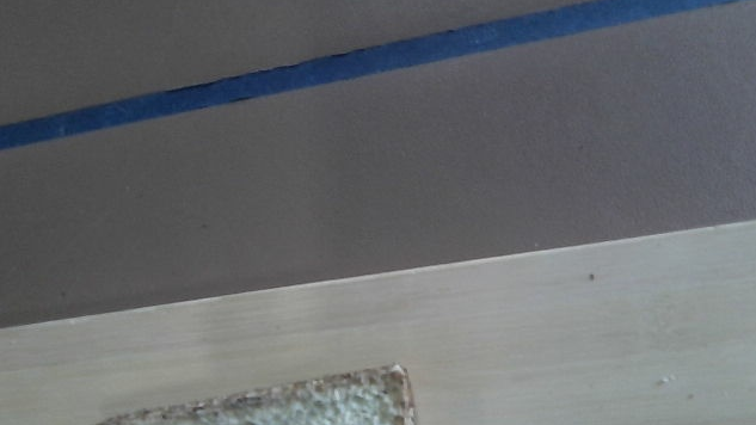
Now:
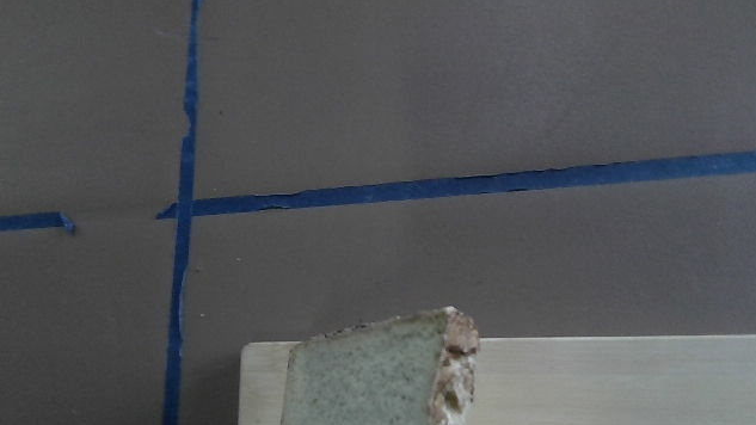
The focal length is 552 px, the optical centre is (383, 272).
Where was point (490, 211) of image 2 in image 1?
[211, 132]
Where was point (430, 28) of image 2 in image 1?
out of view
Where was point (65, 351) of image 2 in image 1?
out of view
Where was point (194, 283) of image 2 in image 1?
out of view
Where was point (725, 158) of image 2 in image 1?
[488, 28]
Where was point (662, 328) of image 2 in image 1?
[426, 259]
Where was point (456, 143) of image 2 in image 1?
[163, 46]
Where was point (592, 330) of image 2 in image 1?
[344, 271]
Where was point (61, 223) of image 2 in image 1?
out of view
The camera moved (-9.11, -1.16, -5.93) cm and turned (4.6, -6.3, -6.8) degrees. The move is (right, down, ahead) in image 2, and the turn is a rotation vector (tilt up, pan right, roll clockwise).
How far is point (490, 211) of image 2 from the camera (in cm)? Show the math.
Match in image 1: (211, 132)
Lens distortion: small
Corrected for the turn = (211, 132) rotated by (-4.6, 6.3, 6.8) degrees = (292, 166)
Shift in x = 292 − 490 = -198 px
Pixels from centre = 292 − 383 = -91 px
Depth = (focal length × move right − pixels from centre × move ahead) ÷ shift = (552 × (-9.11) − (-91) × (-5.93)) ÷ (-198) = (-5028.72 − 539.63) ÷ (-198) = -5568.35 ÷ (-198) = 28.1 cm
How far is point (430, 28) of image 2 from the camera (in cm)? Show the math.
Match in image 1: out of view, so can't triangulate
Depth ≈ 30.8 cm
